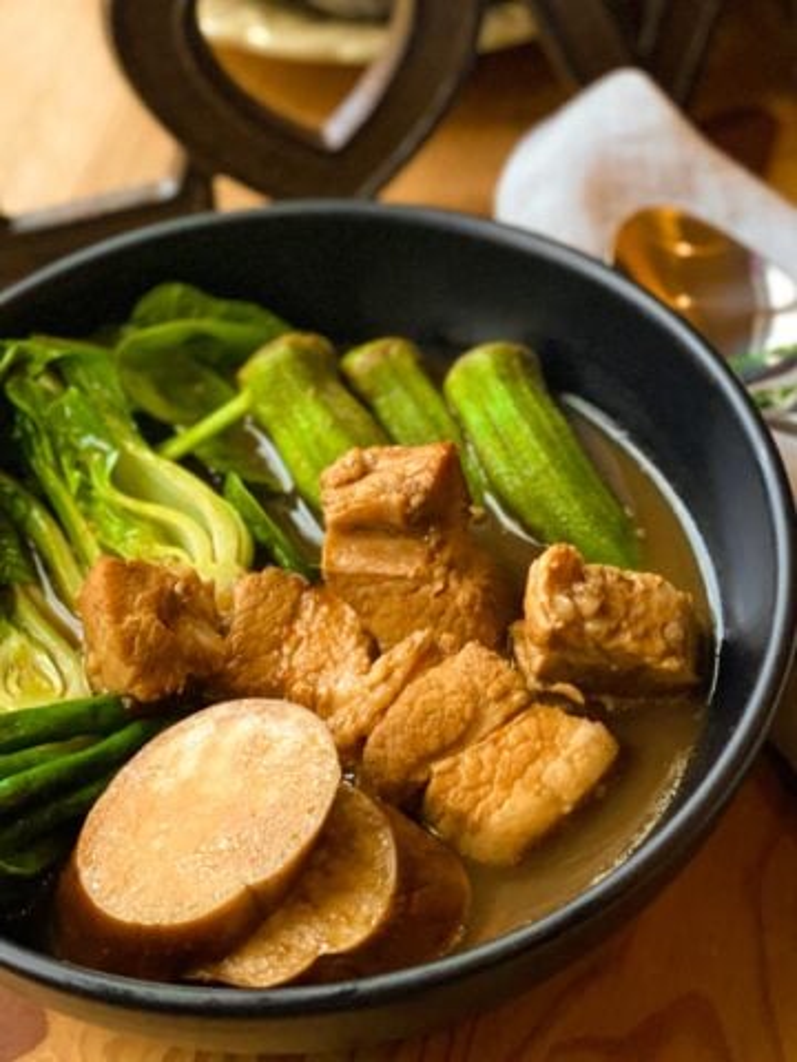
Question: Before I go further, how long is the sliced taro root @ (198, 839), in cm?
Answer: Around 6.6 cm, longest side.

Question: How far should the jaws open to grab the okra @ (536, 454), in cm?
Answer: I'd put it at 2.3 cm.

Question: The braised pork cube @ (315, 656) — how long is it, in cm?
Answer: around 3.9 cm

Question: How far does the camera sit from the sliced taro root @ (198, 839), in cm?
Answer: Maybe 47.5 cm.

